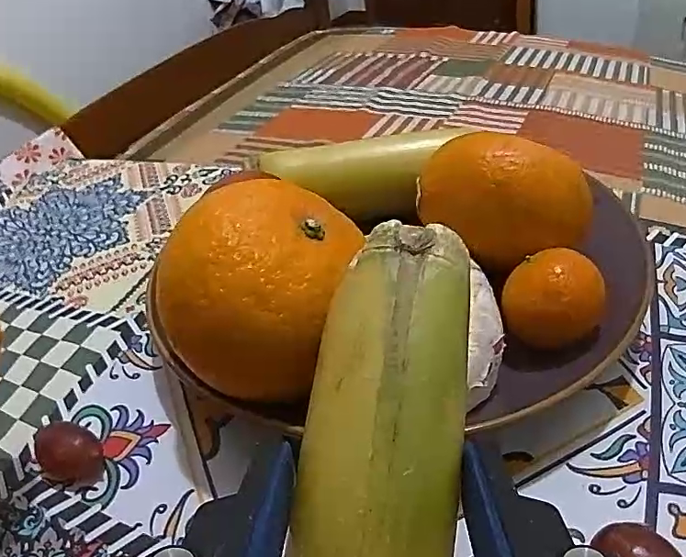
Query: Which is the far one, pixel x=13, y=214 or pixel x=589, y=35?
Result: pixel x=589, y=35
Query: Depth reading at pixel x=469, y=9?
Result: 98.0 inches
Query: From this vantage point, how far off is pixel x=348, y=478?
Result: 4.1 inches
